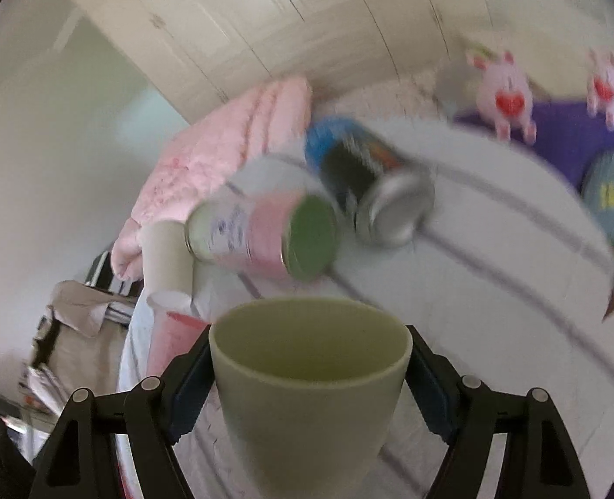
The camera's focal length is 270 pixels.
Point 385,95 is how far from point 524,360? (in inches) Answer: 50.3 inches.
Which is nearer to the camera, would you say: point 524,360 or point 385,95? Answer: Point 524,360.
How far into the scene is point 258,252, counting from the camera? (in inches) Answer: 7.0 inches.
